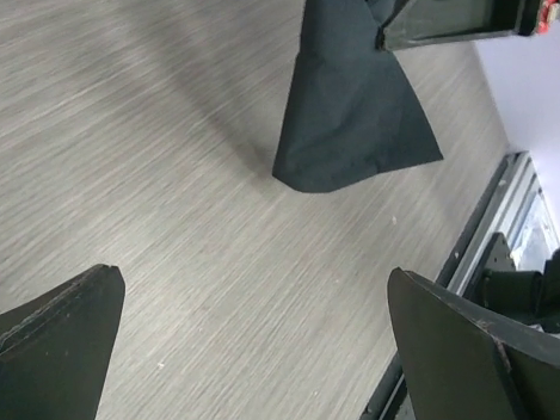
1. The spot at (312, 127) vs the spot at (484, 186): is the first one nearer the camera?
yes
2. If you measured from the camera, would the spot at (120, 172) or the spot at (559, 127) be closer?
the spot at (120, 172)
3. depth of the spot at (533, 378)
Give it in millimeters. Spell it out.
seventy-three millimetres
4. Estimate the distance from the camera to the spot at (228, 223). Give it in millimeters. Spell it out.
three hundred twenty-nine millimetres
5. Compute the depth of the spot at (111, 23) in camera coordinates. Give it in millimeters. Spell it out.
two hundred eighty-five millimetres
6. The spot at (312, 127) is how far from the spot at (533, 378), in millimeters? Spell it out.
two hundred twenty-six millimetres
